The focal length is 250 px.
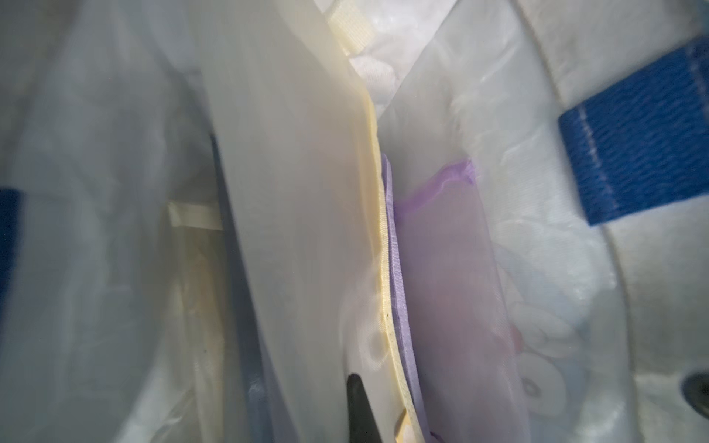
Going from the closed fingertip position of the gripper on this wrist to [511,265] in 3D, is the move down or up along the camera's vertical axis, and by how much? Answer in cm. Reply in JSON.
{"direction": "up", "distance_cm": 3.6}

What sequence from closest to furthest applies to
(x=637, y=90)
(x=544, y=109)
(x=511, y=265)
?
(x=637, y=90) < (x=544, y=109) < (x=511, y=265)

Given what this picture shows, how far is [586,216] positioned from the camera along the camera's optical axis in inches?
3.36

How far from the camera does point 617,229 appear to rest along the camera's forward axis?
8.0 centimetres

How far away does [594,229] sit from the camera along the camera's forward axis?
8.5 cm

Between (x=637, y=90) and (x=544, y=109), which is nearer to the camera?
(x=637, y=90)

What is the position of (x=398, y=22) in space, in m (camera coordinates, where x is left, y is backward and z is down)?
(-0.022, -0.110, -0.087)

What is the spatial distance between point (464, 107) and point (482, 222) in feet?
0.167

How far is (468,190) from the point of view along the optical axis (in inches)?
4.71

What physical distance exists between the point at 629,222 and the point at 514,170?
3.8 cm

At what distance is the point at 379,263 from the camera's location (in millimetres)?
127

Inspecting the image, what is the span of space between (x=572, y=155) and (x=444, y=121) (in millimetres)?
57

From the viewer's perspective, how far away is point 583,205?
0.085 m

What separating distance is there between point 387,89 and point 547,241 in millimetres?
107

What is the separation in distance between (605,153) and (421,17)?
0.088 meters

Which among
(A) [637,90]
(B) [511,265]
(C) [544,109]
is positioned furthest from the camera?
(B) [511,265]

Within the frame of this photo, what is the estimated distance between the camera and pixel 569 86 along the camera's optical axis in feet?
0.262

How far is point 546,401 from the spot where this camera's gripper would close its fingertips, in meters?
0.090

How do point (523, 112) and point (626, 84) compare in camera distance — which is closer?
point (626, 84)

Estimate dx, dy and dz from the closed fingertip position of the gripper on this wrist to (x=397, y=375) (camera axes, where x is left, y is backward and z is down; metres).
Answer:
(-0.026, -0.036, 0.021)

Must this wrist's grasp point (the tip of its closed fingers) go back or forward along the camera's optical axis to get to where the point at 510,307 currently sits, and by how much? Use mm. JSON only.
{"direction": "forward", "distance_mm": 24}

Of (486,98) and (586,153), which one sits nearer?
(586,153)

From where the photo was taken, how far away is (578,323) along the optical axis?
9.7 cm

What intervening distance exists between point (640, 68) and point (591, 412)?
0.109 m

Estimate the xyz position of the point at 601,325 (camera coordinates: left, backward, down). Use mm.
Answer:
(-92, -90, 32)

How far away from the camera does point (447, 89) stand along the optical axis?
0.120 m

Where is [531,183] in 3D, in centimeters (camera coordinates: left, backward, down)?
(-7.2, -9.8, -1.8)
